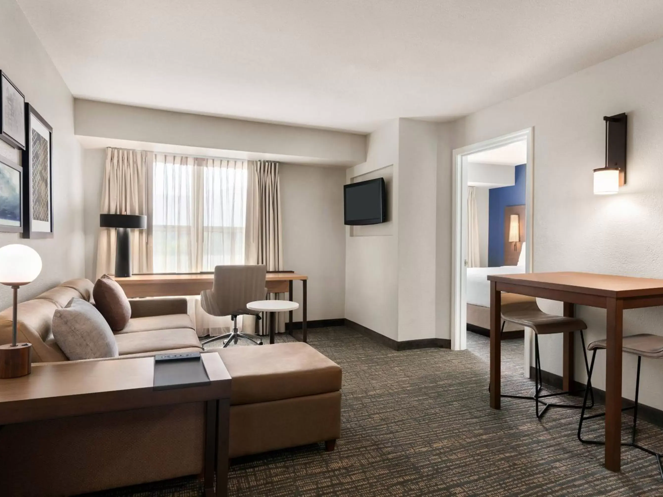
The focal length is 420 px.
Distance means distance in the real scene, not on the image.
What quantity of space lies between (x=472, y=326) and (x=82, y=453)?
451 cm

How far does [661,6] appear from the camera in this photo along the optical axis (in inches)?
85.9

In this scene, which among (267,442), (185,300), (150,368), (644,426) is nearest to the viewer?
(150,368)

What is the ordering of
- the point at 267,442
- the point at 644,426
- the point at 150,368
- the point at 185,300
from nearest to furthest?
the point at 150,368, the point at 267,442, the point at 644,426, the point at 185,300

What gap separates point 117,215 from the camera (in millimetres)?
4209

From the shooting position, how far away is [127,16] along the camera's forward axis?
249cm

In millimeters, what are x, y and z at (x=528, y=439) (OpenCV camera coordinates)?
(1142, 1105, 2390)

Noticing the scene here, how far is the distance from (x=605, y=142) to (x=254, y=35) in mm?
2477

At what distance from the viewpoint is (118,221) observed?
13.8ft

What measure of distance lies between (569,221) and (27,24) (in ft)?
12.6

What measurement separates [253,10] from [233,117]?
2.27 meters

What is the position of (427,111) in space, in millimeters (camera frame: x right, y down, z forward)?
(950, -1355, 4109)

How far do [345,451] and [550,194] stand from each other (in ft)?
8.20

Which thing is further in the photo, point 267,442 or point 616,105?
point 616,105

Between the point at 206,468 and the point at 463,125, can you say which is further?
the point at 463,125

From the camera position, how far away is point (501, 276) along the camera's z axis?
2.78 m

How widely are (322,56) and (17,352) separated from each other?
2456 mm

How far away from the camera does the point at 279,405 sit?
2.14 meters

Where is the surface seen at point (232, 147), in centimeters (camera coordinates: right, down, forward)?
(-107, -110, 463)

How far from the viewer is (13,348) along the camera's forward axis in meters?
1.61

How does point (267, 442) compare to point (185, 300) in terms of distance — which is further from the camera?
point (185, 300)

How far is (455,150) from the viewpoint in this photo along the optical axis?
14.4ft

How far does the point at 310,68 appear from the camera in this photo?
10.4 feet
